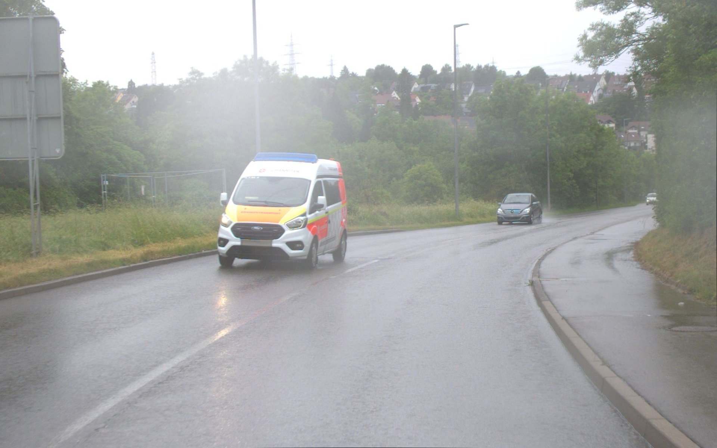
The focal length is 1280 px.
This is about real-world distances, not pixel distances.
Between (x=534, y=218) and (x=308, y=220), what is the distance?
132 ft

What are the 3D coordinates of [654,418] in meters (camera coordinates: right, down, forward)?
(1.99, 1.32, 8.54)

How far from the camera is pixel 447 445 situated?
803 cm

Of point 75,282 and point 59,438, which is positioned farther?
point 75,282

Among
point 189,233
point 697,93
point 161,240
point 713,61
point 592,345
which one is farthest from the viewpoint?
point 189,233

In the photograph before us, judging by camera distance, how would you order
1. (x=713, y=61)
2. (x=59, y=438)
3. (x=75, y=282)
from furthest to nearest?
(x=713, y=61), (x=75, y=282), (x=59, y=438)

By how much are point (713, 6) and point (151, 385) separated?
60.3 feet

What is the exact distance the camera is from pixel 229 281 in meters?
22.2

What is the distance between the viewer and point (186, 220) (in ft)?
105

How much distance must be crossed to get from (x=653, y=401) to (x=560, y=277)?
48.9 feet

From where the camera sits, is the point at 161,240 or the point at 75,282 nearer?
the point at 75,282

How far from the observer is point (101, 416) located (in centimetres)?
891

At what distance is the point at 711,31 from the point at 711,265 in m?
4.84

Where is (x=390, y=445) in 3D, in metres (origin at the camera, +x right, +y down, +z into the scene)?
(0.22, 1.41, 8.04)

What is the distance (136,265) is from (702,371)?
14749 mm

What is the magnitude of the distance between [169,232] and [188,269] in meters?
5.47

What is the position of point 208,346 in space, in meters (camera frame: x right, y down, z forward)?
(-1.51, 1.29, 13.08)

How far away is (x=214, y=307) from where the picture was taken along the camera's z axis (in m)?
17.6

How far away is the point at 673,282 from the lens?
2281 cm

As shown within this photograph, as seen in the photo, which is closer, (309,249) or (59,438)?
(59,438)

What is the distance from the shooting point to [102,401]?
9477 millimetres

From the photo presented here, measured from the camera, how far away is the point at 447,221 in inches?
2409

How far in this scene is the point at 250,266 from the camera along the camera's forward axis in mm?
26028
